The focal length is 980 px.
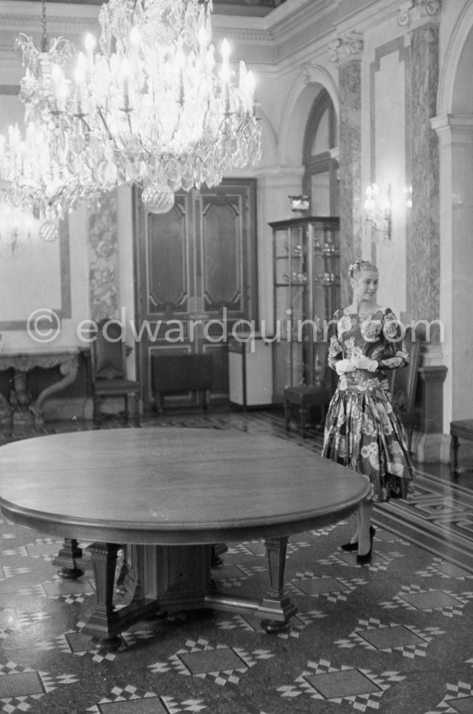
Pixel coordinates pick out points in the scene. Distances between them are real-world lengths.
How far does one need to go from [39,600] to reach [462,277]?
15.5 ft

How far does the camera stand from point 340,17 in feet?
30.5

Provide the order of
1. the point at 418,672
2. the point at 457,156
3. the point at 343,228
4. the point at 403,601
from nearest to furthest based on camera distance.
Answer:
1. the point at 418,672
2. the point at 403,601
3. the point at 457,156
4. the point at 343,228

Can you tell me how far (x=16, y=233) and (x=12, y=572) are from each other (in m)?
6.12

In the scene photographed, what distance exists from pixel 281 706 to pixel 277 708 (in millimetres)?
20

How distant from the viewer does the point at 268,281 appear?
1189cm

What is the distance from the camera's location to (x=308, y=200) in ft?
34.8

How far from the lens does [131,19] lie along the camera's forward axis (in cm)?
642

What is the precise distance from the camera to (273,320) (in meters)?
11.2

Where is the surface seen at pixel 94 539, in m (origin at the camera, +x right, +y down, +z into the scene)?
(-0.55, 0.70, 3.77)

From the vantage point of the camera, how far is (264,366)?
37.7ft

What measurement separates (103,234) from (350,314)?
20.0ft

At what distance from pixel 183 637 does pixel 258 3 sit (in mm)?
8716

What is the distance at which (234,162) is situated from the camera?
6203mm

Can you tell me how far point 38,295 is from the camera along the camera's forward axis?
35.8ft

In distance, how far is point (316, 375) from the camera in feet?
33.2

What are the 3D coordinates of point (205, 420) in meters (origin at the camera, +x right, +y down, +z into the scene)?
(-0.35, 0.70, 10.86)

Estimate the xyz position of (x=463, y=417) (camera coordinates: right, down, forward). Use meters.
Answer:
(1.90, 0.51, 8.20)

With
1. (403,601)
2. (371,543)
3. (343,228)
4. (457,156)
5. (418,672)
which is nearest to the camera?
(418,672)

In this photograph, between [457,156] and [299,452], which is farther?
[457,156]

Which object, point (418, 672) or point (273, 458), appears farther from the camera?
point (273, 458)

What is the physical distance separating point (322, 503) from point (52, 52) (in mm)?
4401
